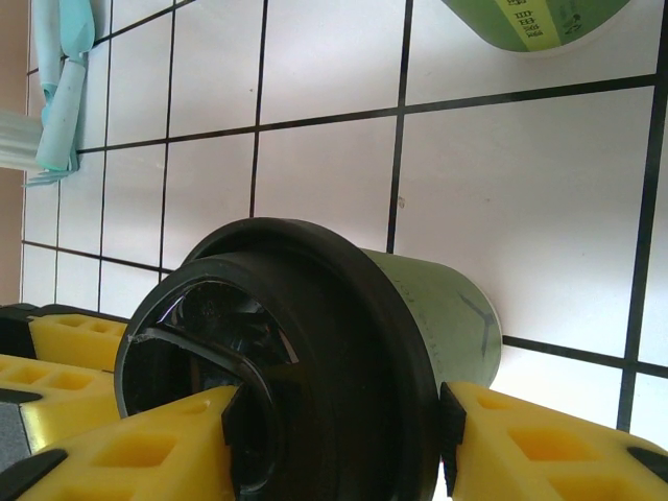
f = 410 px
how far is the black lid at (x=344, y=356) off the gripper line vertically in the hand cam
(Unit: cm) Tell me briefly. Looks like 2.0 cm up.
